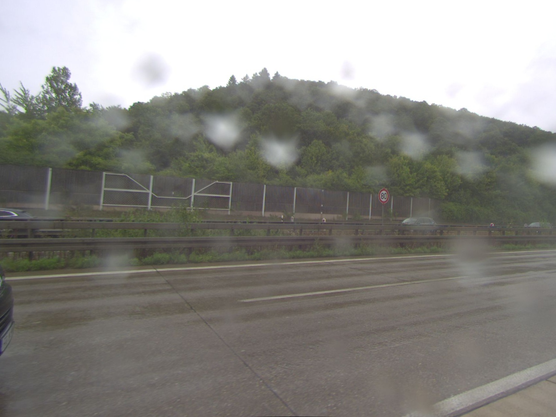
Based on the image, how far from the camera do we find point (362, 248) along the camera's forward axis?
13.1 meters

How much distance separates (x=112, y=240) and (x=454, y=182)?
6120cm

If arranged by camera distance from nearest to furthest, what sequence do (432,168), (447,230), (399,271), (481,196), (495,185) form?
(399,271), (447,230), (432,168), (481,196), (495,185)

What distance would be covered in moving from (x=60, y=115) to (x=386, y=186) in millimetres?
31068

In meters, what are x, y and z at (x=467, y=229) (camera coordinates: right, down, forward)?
(11.04, 1.19, 19.33)

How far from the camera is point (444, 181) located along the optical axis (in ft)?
191

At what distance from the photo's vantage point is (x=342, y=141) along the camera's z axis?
59328mm

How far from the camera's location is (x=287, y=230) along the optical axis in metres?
12.9

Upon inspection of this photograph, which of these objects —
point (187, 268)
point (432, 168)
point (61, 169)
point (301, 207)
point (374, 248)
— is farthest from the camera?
point (432, 168)

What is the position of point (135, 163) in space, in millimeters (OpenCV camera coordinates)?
(-13520, -4143, 33419)

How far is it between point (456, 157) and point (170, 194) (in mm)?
59862

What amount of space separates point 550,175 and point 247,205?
245 ft

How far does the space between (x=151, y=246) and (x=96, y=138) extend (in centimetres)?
2792

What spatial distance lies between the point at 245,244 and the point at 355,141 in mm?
49080

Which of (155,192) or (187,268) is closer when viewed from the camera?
(187,268)

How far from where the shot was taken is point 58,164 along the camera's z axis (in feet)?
102

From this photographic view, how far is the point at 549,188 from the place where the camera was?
7302 cm

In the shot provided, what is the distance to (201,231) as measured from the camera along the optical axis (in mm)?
11086

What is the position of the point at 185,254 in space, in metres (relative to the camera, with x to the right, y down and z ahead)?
(-2.76, 1.33, 10.42)

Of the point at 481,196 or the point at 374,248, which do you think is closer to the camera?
the point at 374,248

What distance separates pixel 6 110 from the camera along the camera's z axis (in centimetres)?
4484

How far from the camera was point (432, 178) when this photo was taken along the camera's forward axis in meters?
54.6

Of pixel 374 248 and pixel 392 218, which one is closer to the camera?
pixel 374 248
